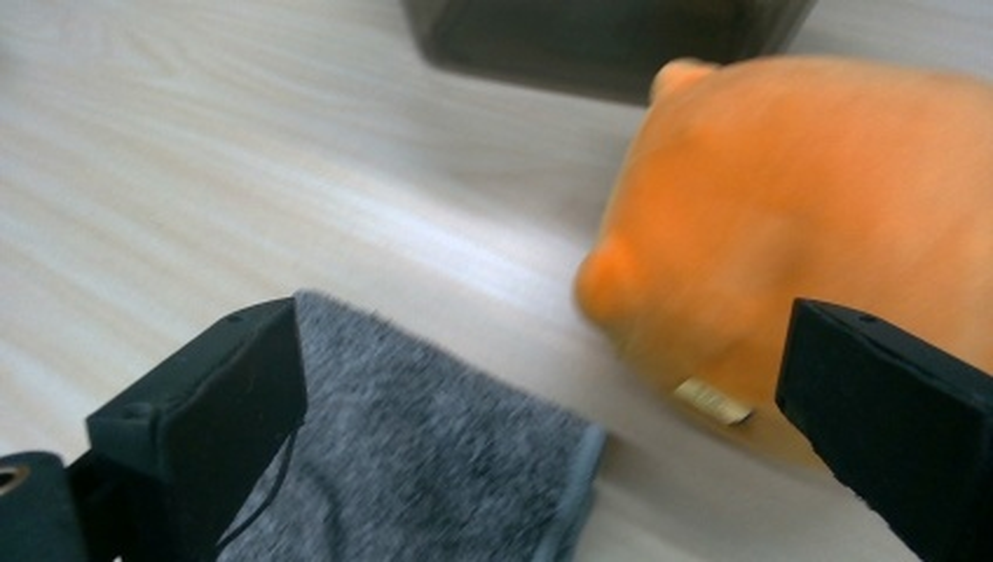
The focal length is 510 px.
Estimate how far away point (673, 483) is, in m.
0.182
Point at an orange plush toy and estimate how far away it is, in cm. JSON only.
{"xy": [806, 197], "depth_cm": 12.5}
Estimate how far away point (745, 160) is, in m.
0.135
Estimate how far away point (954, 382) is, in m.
0.063
